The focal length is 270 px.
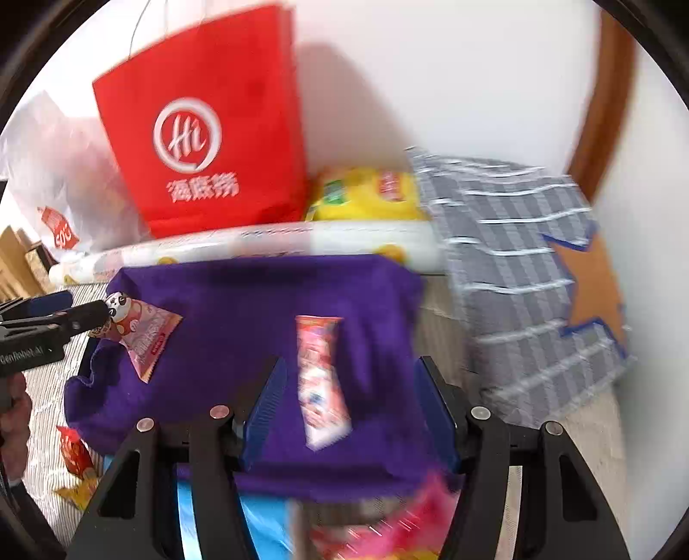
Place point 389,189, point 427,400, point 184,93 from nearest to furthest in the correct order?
1. point 427,400
2. point 184,93
3. point 389,189

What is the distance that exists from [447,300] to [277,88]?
26.1 centimetres

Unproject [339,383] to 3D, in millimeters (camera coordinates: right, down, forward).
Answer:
(-8, 74, 206)

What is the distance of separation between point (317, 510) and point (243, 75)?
347mm

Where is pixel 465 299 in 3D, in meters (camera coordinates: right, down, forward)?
(0.090, 0.006, 0.193)

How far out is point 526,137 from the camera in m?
0.293

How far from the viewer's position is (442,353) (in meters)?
0.231

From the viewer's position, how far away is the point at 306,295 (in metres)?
0.256

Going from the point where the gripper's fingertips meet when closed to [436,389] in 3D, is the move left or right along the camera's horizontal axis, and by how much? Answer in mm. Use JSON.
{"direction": "right", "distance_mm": 30}

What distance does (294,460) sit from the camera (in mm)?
164

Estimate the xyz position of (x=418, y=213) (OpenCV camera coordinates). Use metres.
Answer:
(0.083, -0.096, 0.305)

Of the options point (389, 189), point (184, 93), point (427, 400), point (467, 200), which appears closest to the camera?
point (427, 400)

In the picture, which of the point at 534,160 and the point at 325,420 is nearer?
the point at 325,420

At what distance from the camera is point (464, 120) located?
11.37 inches

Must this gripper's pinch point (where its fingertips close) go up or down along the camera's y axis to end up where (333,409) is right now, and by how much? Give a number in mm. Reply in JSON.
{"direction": "down", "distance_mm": 41}

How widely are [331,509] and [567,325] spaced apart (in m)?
0.280

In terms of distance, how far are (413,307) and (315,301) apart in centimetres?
9.3

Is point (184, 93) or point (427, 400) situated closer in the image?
point (427, 400)

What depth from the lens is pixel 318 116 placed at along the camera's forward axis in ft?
0.950

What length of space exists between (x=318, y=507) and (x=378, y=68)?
1.468ft

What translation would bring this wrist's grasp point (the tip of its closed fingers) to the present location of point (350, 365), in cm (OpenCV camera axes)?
(0.0, 2.5, 8.6)

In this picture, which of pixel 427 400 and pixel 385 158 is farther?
pixel 385 158

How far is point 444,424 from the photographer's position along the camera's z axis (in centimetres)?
7.3

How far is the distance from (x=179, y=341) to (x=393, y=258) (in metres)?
0.231

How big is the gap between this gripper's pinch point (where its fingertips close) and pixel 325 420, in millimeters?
59

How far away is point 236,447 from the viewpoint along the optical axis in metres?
0.062

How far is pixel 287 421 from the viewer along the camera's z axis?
185 millimetres
